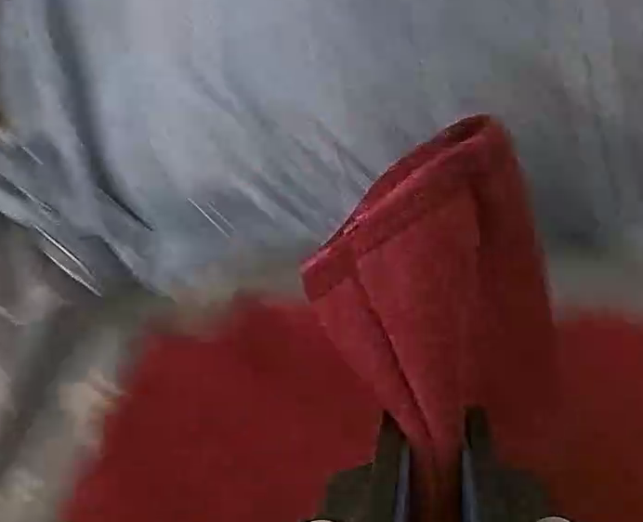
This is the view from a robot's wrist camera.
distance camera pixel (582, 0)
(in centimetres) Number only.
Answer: 21.8
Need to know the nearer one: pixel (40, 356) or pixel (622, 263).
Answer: pixel (622, 263)
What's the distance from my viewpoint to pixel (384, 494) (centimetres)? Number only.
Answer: 8.7
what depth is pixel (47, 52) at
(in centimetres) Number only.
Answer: 45.8
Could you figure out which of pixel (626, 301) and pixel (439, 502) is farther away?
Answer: pixel (626, 301)
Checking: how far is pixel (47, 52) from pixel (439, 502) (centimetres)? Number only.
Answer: 51.0
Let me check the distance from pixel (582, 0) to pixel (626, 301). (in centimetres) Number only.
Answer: 14.0
